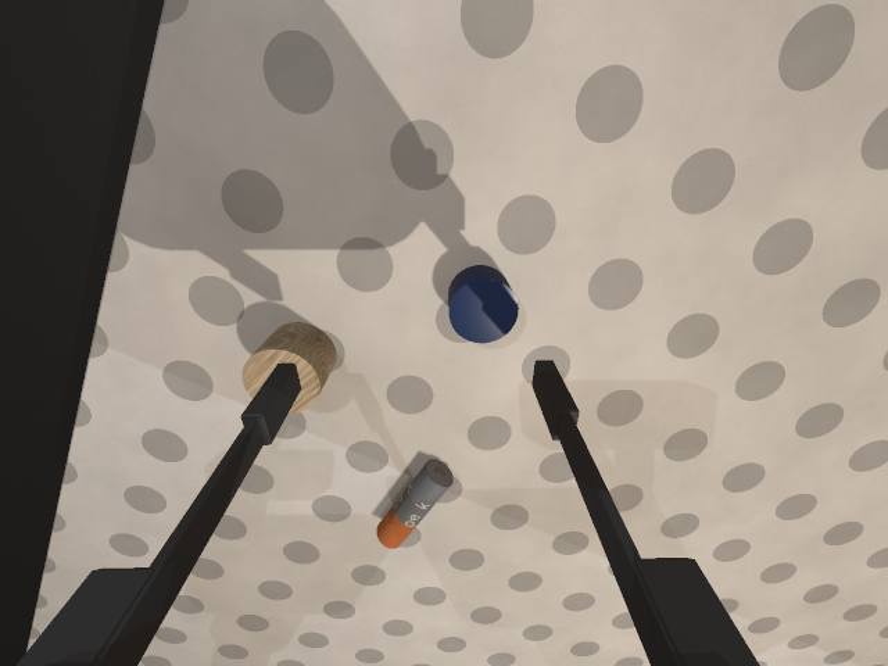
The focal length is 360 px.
how far r the fingers from the cylinder at (299, 350)
Measure in cm.
6.3 centimetres

Next target the battery at (414, 504): what gripper-frame move gets the fingertips there? Measure in cm.
Left 0.7 centimetres / down 11.9 centimetres / forward 2.8 centimetres

Side offset from my fingertips to the cylinder at (482, 304)? Measure in cm.
Right 3.0 centimetres

Depth estimate for the spot at (726, 107), please. Measure in cm.
15.5 centimetres

